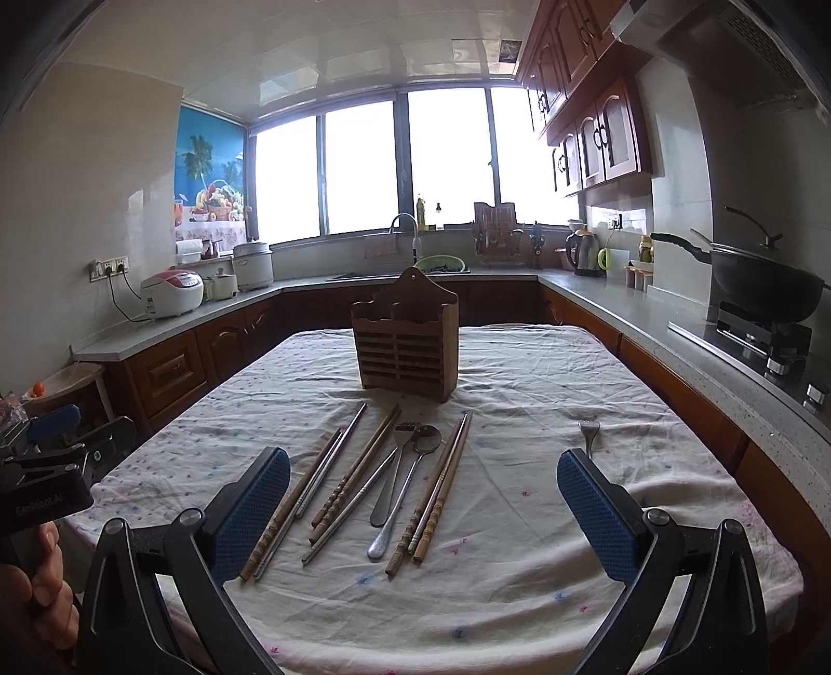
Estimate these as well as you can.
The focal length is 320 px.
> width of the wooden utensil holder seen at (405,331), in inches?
About 6.2 in.
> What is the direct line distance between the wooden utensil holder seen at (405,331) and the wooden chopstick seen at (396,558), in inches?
About 11.9 in.
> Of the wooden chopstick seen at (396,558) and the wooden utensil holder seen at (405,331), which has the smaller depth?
The wooden chopstick.
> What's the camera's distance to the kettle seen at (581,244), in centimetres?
About 147.1 cm.
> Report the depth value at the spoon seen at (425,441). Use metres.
About 0.354 m.
